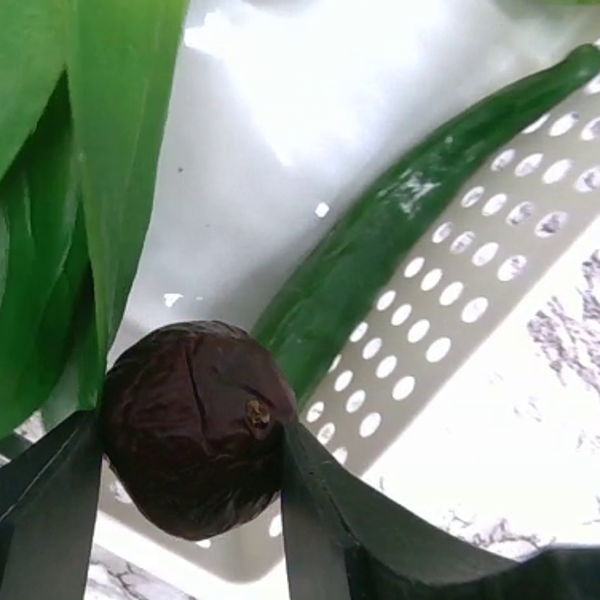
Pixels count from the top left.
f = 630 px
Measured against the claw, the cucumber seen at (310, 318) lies right.
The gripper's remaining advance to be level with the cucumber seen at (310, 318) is seven centimetres.
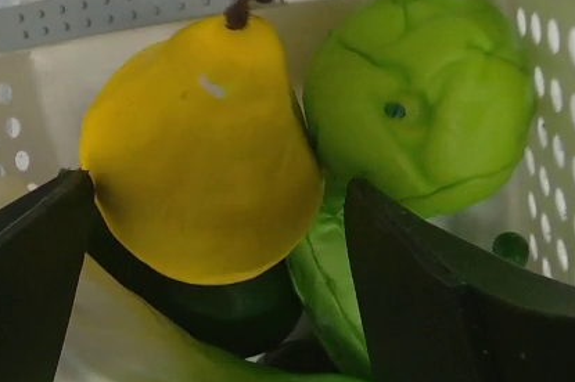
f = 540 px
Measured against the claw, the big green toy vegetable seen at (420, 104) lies right.
